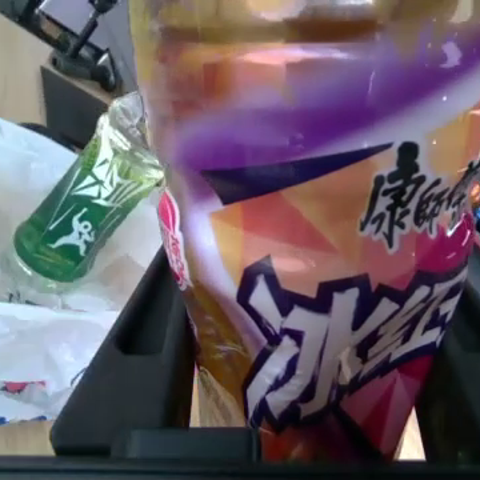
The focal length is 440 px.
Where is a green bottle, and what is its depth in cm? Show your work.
Pixel: (115, 174)
Edges: (62, 179), (119, 223)
Size in pixels = sqrt((119 - 62)^2 + (223 - 179)^2) = 72 px
Actual size ≈ 5.0 cm
Distance = focal length * actual size / size in pixels = 440 * 5.0 / 72 = 30.6 cm
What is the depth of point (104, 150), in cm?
29.7
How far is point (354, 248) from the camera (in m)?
0.066
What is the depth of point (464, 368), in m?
0.076
